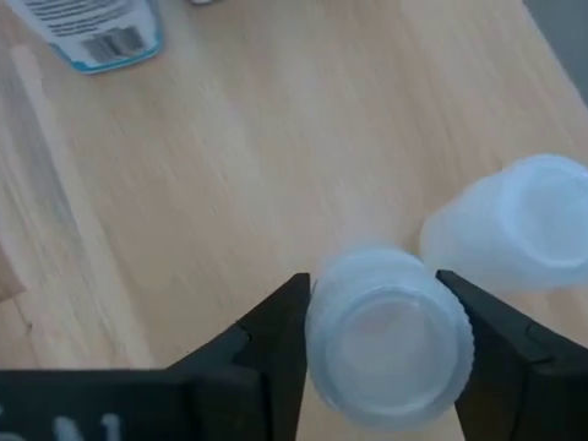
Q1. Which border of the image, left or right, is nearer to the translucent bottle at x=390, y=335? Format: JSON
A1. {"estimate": "right"}

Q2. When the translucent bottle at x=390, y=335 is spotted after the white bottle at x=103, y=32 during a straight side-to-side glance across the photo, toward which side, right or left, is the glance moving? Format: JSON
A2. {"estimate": "right"}

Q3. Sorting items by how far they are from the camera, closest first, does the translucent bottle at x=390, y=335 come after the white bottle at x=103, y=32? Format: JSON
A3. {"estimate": "no"}

